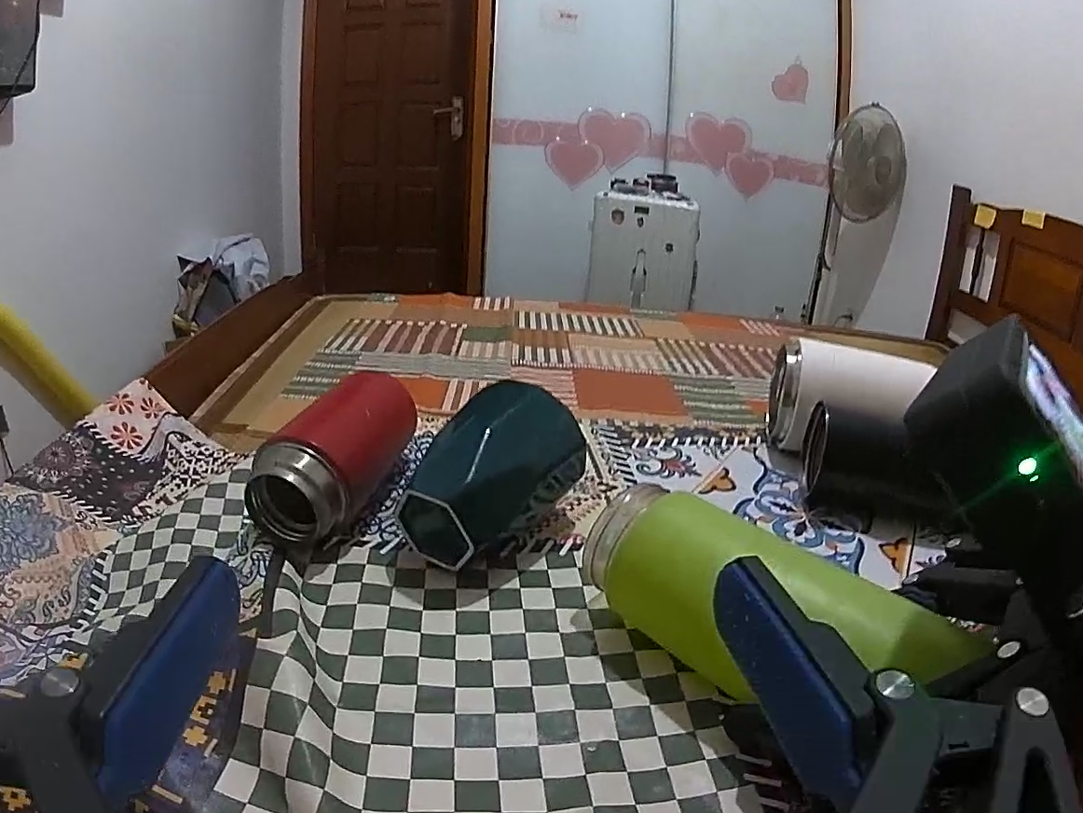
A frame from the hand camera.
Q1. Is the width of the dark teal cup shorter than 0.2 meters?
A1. Yes.

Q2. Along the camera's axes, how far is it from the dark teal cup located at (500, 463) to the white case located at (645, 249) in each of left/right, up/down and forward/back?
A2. 0.545 meters right, 0.521 meters up, 1.546 meters forward.

